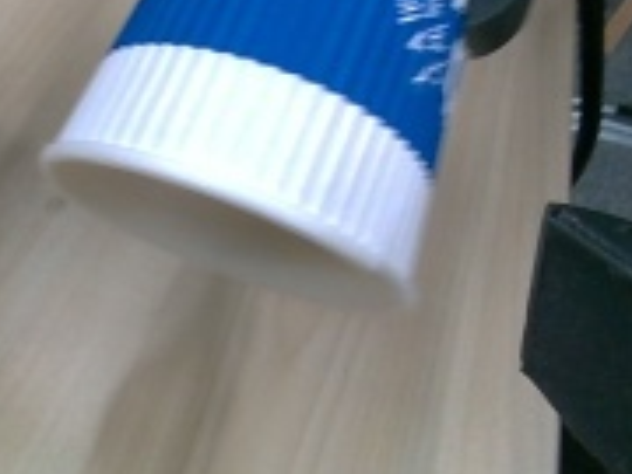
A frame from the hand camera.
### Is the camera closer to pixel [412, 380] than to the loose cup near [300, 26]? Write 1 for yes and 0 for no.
0

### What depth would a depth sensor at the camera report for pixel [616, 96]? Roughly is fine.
The depth is 59 in.

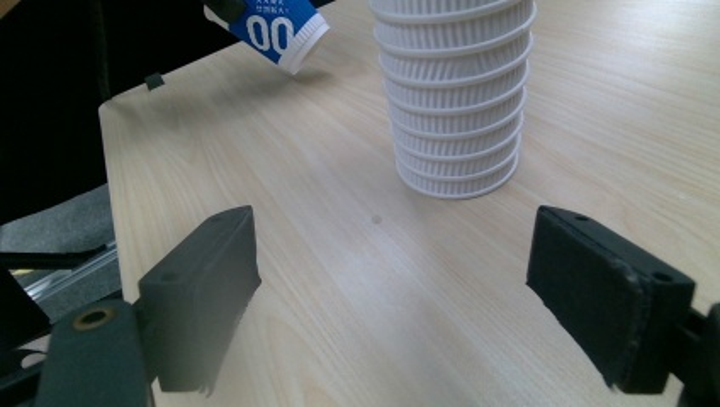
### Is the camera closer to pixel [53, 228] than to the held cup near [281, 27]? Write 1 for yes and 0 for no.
0

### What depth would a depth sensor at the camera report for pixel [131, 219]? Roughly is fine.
The depth is 11 in.

